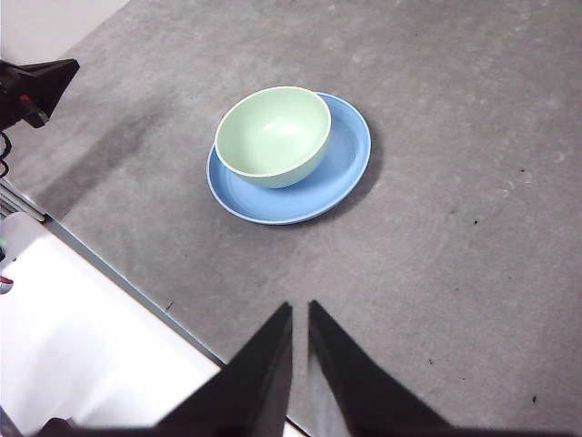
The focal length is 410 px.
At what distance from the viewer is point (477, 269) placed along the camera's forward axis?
39.0 cm

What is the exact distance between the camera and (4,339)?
1.499ft

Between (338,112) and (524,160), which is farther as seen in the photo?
(338,112)

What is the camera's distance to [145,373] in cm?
40.3

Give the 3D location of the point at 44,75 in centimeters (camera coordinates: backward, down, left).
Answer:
(-45.3, -15.7, 28.0)

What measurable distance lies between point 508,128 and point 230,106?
359 millimetres

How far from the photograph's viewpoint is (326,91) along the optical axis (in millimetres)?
561

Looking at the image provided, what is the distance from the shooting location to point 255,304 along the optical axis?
1.372 ft

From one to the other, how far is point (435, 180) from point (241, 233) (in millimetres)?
223

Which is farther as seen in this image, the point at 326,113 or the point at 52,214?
the point at 52,214

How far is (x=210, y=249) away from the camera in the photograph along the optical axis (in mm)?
465

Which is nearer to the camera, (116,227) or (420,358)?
(420,358)

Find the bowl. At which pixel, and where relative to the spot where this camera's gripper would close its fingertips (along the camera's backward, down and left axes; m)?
[273, 135], offset (-0.386, -0.132, 0.032)

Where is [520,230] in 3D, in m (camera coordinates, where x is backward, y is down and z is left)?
(-0.401, 0.013, -0.216)

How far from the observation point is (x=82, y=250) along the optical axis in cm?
50.5

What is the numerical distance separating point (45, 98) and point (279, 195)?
0.285 metres

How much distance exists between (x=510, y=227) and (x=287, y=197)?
0.764 feet

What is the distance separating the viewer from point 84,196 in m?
0.551

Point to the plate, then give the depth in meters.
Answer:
(343,156), 0.481 meters
